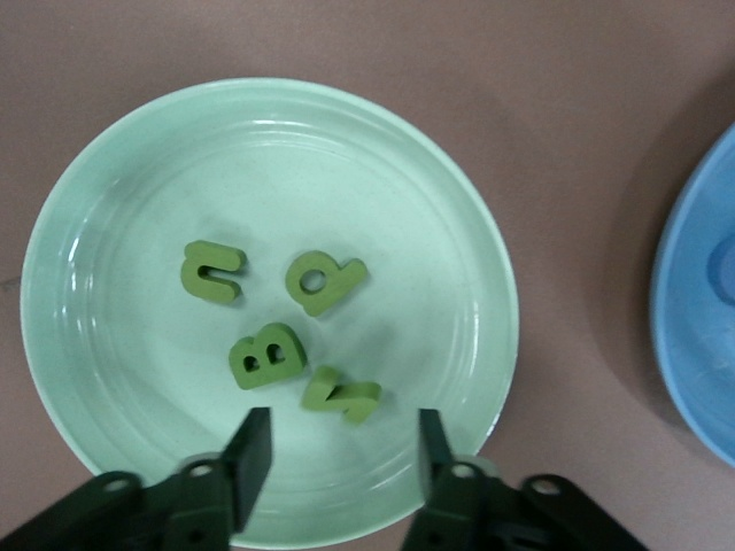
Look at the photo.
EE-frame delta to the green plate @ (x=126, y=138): 79 mm left / 114 mm up / 8 mm forward
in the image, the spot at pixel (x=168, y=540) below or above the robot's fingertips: below
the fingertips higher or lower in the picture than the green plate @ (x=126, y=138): lower
